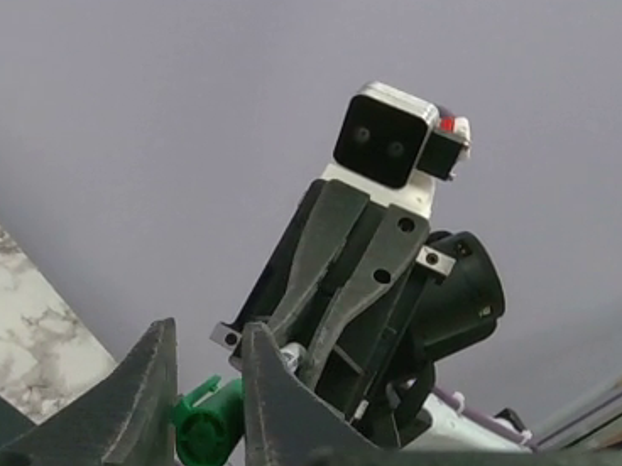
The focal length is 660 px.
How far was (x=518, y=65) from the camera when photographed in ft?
2.371

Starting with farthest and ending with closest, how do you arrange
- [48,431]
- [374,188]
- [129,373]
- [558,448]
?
[558,448] > [374,188] > [129,373] > [48,431]

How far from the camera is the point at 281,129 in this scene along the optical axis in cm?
75.5

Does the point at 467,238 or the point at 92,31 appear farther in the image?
the point at 92,31

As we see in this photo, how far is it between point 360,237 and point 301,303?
0.205 feet

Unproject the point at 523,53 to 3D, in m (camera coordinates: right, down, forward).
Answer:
(0.218, -0.187, 0.719)

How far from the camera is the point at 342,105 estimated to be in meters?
0.745

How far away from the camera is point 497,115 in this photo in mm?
735

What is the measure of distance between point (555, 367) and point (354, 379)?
0.573 m

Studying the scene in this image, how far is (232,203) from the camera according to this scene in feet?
2.545

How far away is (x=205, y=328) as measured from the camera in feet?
2.656

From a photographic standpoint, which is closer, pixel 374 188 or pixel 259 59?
pixel 374 188

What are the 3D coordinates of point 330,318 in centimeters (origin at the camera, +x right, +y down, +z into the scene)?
(0.7, 3.2, 24.8)

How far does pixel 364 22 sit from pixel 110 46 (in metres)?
0.287

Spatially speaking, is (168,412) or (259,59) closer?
(168,412)

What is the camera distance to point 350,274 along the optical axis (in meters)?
0.286

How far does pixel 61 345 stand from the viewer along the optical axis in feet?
2.314

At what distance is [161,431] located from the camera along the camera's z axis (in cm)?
10.6

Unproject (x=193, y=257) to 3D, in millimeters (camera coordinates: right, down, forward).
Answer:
(-143, 30, 792)

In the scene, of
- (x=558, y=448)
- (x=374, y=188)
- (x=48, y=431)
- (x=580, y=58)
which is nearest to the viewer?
(x=48, y=431)

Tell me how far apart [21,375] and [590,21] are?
67.2cm

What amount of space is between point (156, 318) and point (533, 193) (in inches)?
18.18

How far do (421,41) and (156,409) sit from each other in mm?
681
